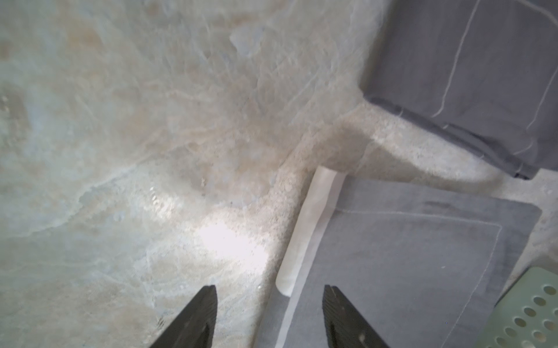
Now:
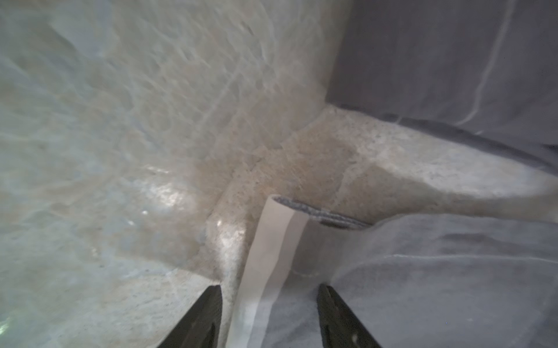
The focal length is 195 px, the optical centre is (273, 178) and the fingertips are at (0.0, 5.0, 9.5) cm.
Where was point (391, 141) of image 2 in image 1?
[395, 128]
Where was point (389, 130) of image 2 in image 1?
[394, 121]
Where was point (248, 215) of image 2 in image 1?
[305, 168]
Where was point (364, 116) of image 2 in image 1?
[381, 110]
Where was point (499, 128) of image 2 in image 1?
[456, 120]
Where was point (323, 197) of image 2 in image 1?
[352, 161]
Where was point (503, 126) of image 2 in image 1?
[458, 118]
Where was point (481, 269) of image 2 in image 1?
[448, 226]
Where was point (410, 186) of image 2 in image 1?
[405, 161]
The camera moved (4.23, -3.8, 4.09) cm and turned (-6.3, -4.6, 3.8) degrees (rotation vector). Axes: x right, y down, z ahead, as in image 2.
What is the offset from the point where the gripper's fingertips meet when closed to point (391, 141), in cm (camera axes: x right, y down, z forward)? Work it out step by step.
Match in image 1: (395, 128)
Lens distortion: small
Without the rotation = (395, 128) rotated by (6.3, 4.6, -3.8) degrees = (419, 91)
Disparity in y = 91 - 141 = -50 px
Pixels from centre = 91 - 178 = -87 px
Depth = (focal length * move down - pixels from centre * move ahead) / disparity = (195 * (-3.8) - (-87) * 4.09) / (-50) = (-741 - (-355.83)) / (-50) = -385.17 / (-50) = 7.7 cm
Right of the camera = (x - centre x) * depth / focal length = (391 - 273) * 7.7 / 195 = 4.7 cm
Down from the camera = (y - centre y) * depth / focal length = (141 - 178) * 7.7 / 195 = -1.5 cm
Offset = (right, down, depth) - fingertips = (4.7, -1.5, 7.7) - (0.0, 5.0, 9.5) = (4.7, -6.5, -1.8) cm
Between the fingers? no
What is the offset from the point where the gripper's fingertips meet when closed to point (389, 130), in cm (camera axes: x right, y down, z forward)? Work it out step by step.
Match in image 1: (394, 121)
Lens distortion: small
Without the rotation = (394, 121) rotated by (6.3, 4.6, -3.8) degrees = (418, 83)
Disparity in y = 83 - 130 = -47 px
Pixels from centre = 83 - 178 = -95 px
Depth = (focal length * move down - pixels from centre * move ahead) / disparity = (195 * (-3.8) - (-95) * 4.09) / (-47) = (-741 - (-388.55)) / (-47) = -352.45 / (-47) = 7.5 cm
Right of the camera: about 4.5 cm
Down from the camera: about -1.7 cm
Offset = (right, down, depth) - fingertips = (4.5, -1.7, 7.5) - (0.0, 5.0, 9.5) = (4.5, -6.7, -2.0) cm
Between the fingers? no
